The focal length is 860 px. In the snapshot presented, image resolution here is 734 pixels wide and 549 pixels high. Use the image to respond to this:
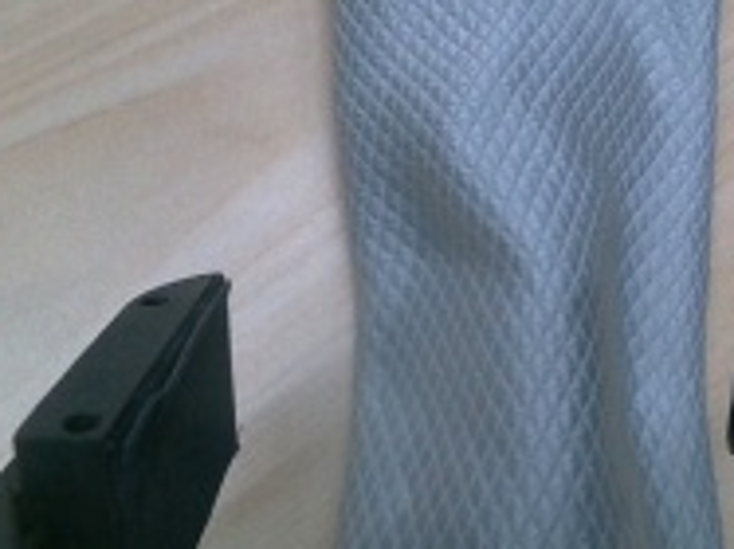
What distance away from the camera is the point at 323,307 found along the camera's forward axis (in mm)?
142

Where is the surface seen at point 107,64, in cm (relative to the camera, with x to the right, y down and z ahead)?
(-4.5, -3.7, 15.2)

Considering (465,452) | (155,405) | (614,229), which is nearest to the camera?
(155,405)

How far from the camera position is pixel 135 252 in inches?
5.62

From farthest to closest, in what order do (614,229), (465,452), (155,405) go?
(614,229) > (465,452) > (155,405)

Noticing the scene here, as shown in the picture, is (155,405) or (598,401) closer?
(155,405)

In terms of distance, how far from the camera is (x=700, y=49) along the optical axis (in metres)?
0.15

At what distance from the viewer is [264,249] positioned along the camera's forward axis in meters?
0.14

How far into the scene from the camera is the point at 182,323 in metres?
0.08

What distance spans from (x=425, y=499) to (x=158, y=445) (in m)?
0.05

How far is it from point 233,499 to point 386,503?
1.07 inches

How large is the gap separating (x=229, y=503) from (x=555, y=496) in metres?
0.05

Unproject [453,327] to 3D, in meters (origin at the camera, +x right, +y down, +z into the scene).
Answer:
(0.013, 0.008, 0.131)

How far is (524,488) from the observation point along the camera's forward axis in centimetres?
11.3

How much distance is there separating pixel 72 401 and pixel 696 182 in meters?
0.11

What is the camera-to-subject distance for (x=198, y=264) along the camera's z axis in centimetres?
14.3

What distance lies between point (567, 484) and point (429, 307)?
1.40 inches

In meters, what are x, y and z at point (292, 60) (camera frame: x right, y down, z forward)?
(-0.013, -0.038, 0.154)

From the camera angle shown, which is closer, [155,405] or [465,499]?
[155,405]

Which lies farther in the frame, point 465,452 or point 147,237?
point 147,237

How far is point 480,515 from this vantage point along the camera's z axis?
0.369 feet

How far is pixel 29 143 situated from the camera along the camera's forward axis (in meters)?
0.15

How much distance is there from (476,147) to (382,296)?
2.8cm
